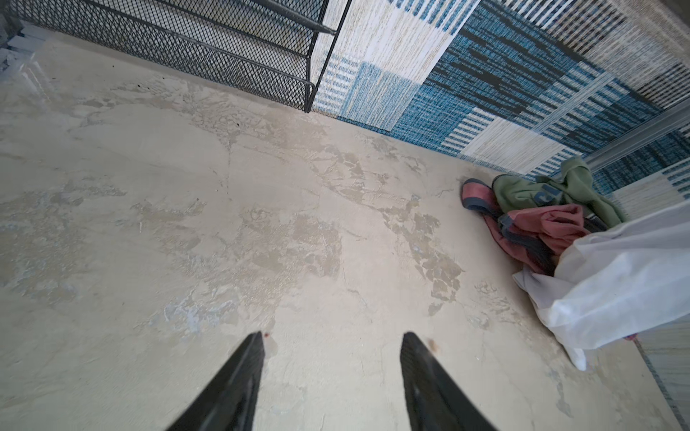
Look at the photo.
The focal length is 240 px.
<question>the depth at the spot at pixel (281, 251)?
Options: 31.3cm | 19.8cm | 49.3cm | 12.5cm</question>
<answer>31.3cm</answer>
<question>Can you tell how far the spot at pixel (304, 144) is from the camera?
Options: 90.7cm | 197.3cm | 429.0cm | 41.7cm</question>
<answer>41.7cm</answer>
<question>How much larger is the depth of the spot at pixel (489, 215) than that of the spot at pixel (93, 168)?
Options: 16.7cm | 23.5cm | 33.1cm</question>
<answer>23.5cm</answer>
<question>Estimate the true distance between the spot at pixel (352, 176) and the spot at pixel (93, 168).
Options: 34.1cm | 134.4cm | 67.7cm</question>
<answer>34.1cm</answer>
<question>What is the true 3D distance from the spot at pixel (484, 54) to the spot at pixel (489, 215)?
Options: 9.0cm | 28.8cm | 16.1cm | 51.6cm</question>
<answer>28.8cm</answer>
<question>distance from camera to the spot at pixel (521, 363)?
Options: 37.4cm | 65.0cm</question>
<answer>37.4cm</answer>
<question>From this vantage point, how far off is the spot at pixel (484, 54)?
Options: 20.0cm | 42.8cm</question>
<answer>42.8cm</answer>
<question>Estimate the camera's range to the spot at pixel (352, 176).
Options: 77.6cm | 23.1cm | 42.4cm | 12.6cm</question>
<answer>42.4cm</answer>
